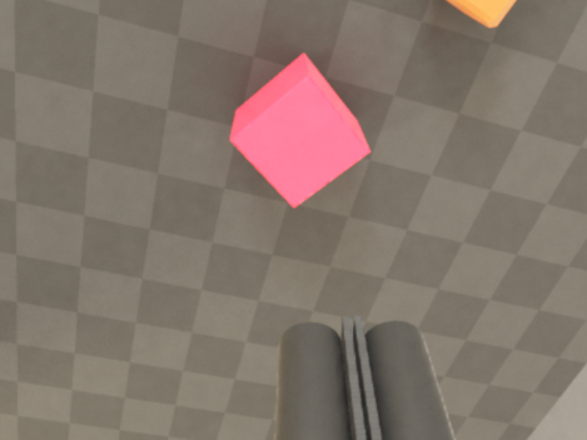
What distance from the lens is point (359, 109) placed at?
23.6cm

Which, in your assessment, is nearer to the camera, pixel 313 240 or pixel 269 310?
pixel 313 240

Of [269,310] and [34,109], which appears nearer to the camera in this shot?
[34,109]

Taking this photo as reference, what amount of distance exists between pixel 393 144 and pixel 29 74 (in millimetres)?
171

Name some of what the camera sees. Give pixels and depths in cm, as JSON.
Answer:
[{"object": "block", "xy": [298, 131], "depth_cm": 19.8}]

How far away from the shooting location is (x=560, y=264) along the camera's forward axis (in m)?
0.28

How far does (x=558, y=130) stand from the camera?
24.4cm

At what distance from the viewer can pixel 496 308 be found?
300 mm

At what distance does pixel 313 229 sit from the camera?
268 millimetres

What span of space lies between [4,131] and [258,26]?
0.426ft

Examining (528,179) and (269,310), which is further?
(269,310)

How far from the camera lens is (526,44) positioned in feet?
0.73

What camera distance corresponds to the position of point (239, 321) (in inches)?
11.78

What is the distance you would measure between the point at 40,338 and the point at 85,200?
10.4cm

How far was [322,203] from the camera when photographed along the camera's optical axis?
0.26 meters

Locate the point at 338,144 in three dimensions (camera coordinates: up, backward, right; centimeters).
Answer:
(3.1, -20.1, 1.8)

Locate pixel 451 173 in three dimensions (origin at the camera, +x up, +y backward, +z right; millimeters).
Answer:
(24, -254, 81)

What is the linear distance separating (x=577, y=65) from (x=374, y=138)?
0.10 m
